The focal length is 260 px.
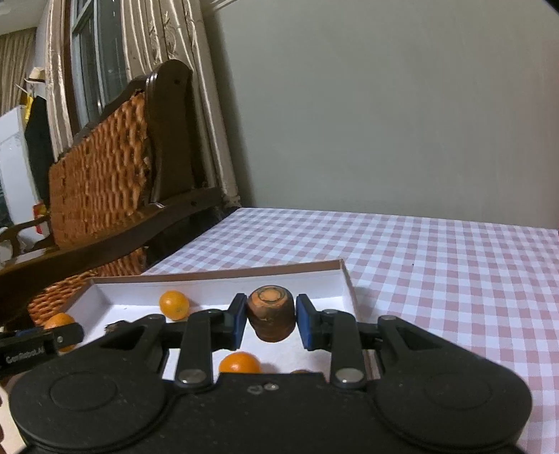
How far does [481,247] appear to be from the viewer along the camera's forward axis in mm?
297

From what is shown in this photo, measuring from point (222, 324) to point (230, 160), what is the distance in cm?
57.0

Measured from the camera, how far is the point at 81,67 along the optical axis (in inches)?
49.11

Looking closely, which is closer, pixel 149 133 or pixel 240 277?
pixel 240 277

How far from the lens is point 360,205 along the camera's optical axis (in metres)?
0.520

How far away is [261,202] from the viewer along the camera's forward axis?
2.177 feet

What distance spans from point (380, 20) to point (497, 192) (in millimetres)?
368

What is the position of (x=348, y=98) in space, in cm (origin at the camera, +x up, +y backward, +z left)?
(24.1, -44.8, -13.0)

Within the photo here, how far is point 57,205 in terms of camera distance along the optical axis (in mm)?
1179

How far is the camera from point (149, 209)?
0.490 metres

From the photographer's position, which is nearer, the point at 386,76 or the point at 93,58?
the point at 386,76

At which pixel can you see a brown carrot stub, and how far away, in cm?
(271,318), 12.9 cm

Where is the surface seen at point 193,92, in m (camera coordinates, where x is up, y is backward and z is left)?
(0.326, -0.563, 0.204)

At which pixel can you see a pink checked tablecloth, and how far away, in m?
[439,266], 0.285 m

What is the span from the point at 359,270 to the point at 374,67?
0.356 meters

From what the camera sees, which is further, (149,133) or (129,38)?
(129,38)

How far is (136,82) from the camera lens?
580mm

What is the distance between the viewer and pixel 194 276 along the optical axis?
278mm

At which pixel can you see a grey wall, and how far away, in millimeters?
(386, 101), 411 millimeters

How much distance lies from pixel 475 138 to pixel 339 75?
0.895 ft
